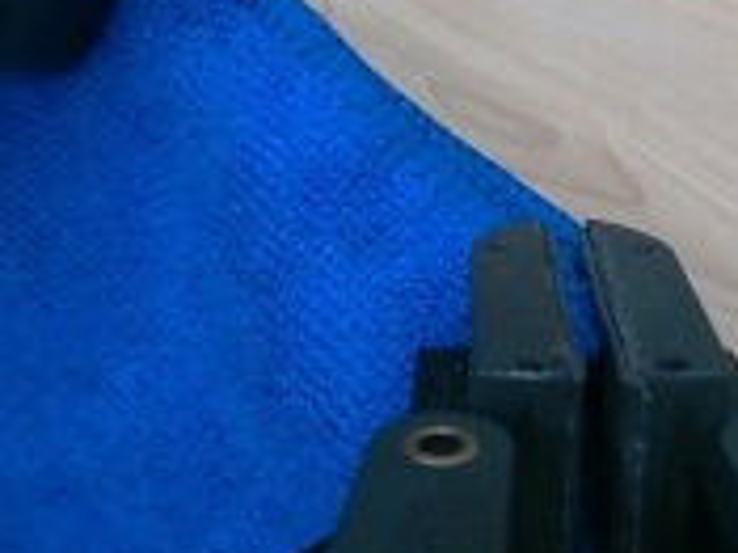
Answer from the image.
Okay, the spot at 69,538 versus the spot at 272,500: which one's closer to the camera?
[1] the spot at 69,538 [2] the spot at 272,500
2
Of the spot at 402,82 and the spot at 35,6, which one is farther from the camera?
[1] the spot at 402,82 [2] the spot at 35,6
1
What's the distance from my viewpoint to the spot at 225,479?
[1] 8 centimetres [2] 12 centimetres [3] 17 centimetres
2
